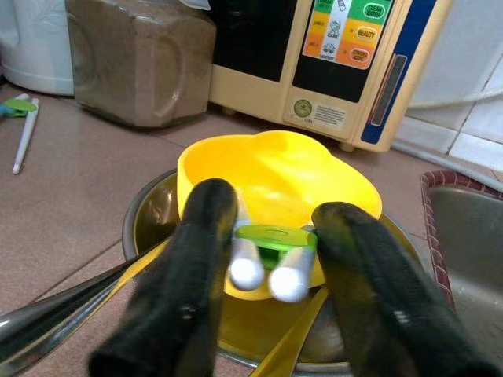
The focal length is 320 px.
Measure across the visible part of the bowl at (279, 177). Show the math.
Actual size ≈ 11.0 cm
Edge pixels: (178, 166), (375, 188)
Size in the image = √((375 - 178)² + (188 - 166)²) = 198 px
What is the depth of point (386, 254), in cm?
7.1
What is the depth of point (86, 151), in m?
0.266
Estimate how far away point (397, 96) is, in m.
0.311
